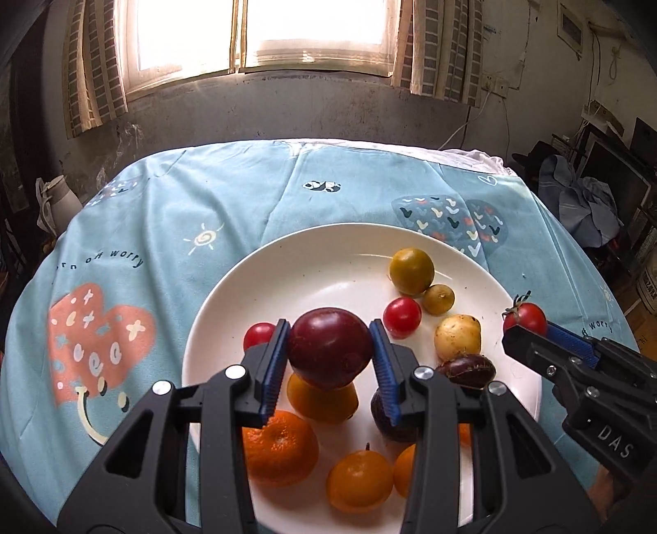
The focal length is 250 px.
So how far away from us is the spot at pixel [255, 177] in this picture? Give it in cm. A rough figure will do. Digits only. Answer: 36
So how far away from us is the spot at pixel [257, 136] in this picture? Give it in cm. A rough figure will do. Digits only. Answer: 85
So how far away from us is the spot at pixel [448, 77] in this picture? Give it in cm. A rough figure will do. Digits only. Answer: 58
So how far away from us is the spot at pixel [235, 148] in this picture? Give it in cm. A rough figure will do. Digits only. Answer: 43
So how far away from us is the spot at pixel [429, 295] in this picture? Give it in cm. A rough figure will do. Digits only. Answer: 19
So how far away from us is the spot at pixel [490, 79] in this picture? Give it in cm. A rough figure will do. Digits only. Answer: 69
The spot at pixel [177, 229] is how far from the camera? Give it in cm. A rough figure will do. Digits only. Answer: 25
